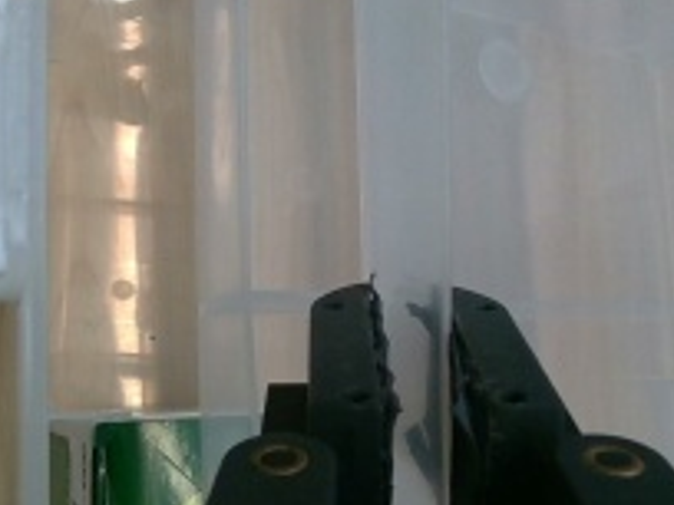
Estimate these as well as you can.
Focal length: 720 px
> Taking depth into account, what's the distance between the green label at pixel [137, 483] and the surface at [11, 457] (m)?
approx 0.078 m
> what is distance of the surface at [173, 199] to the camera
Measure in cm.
It's 26.3 cm away.
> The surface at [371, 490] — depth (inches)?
Looks like 3.1 in.
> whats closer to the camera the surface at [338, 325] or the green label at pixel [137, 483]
The surface at [338, 325] is nearer.
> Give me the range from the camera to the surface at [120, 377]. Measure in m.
The camera is 0.241 m from the surface at [120, 377].
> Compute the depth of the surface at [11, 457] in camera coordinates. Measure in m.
Depth: 0.221 m.
